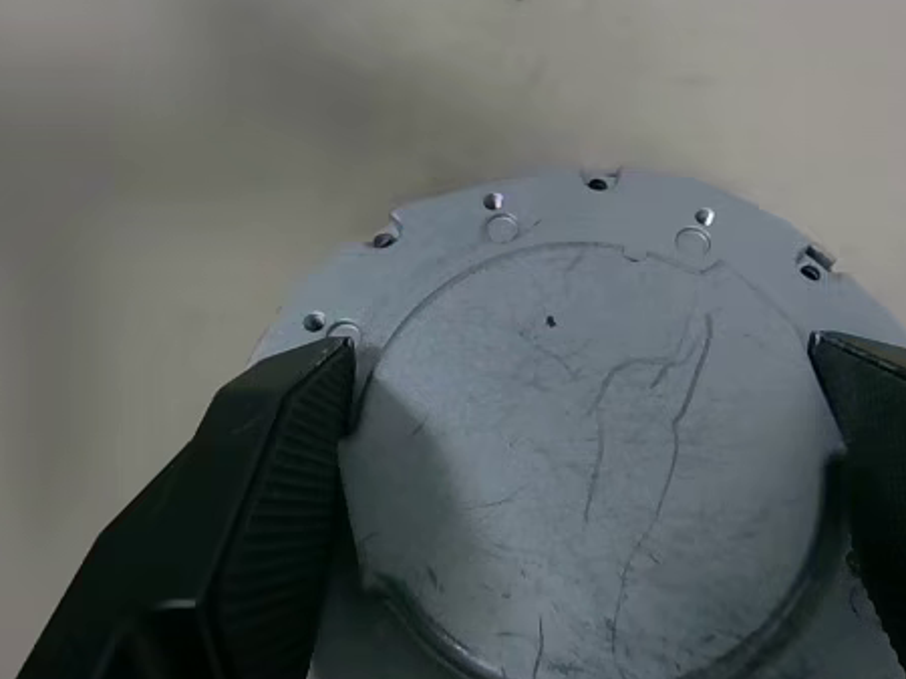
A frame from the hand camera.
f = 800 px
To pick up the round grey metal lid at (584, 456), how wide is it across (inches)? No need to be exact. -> 3in
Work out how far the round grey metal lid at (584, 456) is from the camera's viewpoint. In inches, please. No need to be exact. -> 4in
